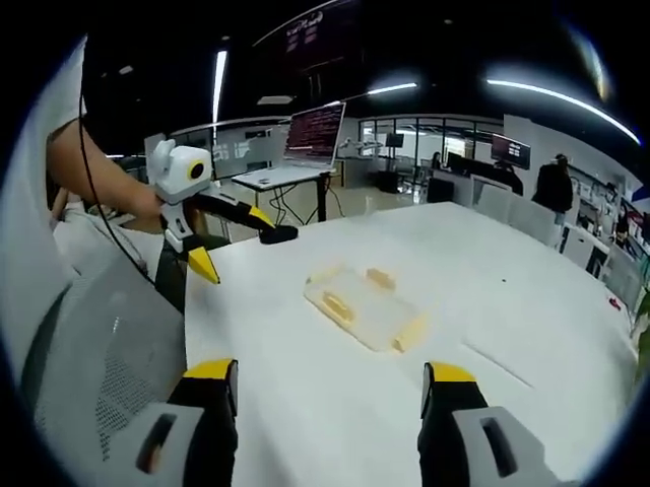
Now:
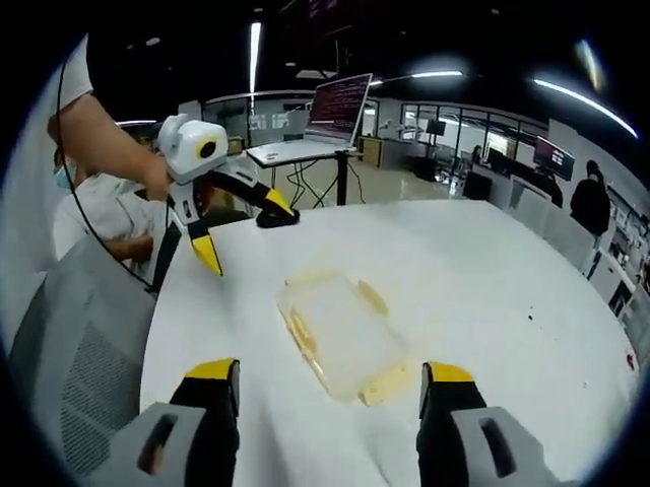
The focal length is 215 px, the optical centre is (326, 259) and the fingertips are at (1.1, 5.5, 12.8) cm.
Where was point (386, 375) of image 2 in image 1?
[407, 330]
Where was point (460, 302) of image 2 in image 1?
[448, 278]
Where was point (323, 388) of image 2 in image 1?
[363, 345]
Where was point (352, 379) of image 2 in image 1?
[385, 337]
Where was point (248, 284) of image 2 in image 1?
[270, 288]
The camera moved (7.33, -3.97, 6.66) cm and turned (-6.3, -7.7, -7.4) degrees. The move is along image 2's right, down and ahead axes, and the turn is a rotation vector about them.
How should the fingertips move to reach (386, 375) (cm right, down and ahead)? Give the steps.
Match in image 1: (407, 330)
Lens distortion: too large to triangulate
Estimated depth ≈ 19.9 cm
Right of the camera ≈ 6.4 cm
Down from the camera ≈ 12.3 cm
Offset = (right, down, depth) - fingertips = (6.4, 12.3, 19.9) - (1.1, 5.5, 12.8) = (5.3, 6.8, 7.1) cm
Between the fingers? no
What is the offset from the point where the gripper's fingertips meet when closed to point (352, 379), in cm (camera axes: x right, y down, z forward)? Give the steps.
Match in image 1: (385, 337)
Lens distortion: too large to triangulate
Estimated depth ≈ 19.7 cm
Right of the camera ≈ 2.8 cm
Down from the camera ≈ 12.5 cm
Offset = (right, down, depth) - fingertips = (2.8, 12.5, 19.7) - (1.1, 5.5, 12.8) = (1.7, 7.0, 6.9) cm
Between the fingers? no
